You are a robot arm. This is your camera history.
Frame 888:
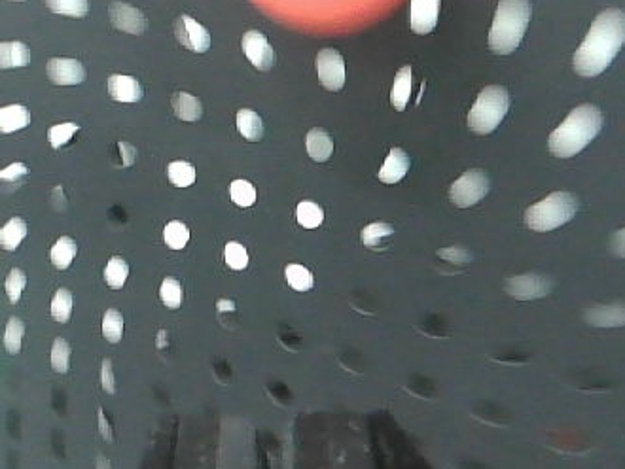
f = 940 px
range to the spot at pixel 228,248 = 225 millimetres
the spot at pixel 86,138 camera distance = 231 millimetres
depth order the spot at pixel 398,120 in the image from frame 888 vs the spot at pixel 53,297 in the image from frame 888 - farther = The spot at pixel 53,297 in the image from frame 888
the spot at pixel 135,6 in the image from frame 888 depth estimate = 213 millimetres
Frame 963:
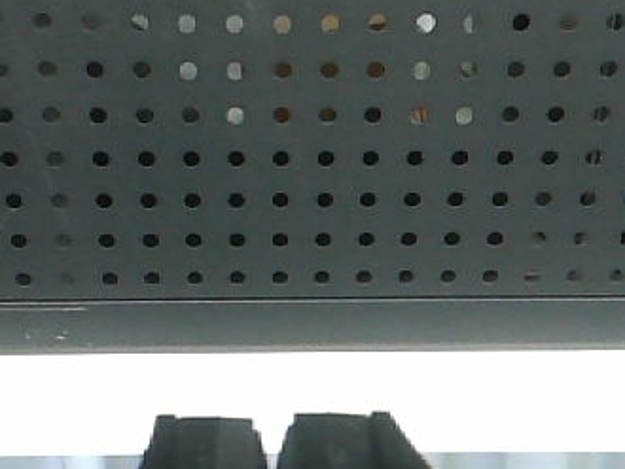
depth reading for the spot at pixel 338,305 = 362 millimetres
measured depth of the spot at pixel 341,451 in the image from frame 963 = 101 millimetres
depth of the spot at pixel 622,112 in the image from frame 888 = 178 millimetres
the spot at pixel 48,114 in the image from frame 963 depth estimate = 324 millimetres
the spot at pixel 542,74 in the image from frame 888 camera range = 182 millimetres
